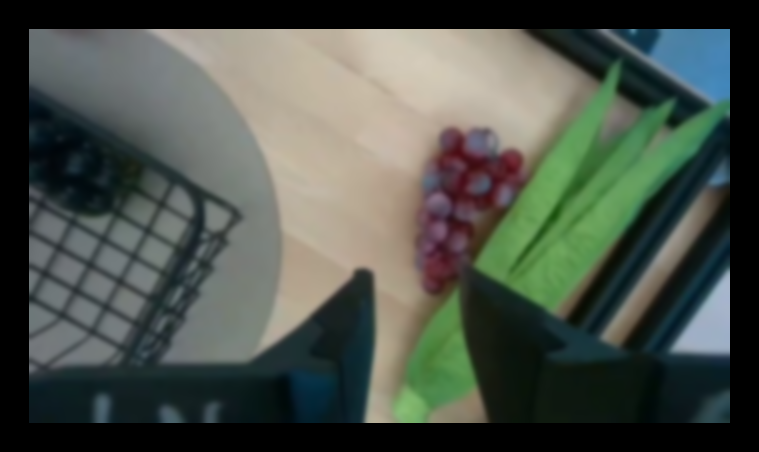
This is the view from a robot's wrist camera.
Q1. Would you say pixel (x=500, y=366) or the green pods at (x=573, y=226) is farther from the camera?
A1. green pods at (x=573, y=226)

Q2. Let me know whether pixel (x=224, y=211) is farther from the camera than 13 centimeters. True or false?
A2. True.

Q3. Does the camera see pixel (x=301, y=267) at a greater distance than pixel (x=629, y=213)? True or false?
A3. True.

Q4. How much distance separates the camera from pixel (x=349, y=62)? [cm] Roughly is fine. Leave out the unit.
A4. 28

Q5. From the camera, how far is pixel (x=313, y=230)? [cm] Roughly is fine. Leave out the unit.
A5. 30

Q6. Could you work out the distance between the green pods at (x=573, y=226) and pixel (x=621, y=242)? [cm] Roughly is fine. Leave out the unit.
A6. 9

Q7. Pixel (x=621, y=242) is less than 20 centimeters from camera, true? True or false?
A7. False.

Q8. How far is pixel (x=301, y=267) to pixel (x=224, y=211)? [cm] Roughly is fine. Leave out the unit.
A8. 8

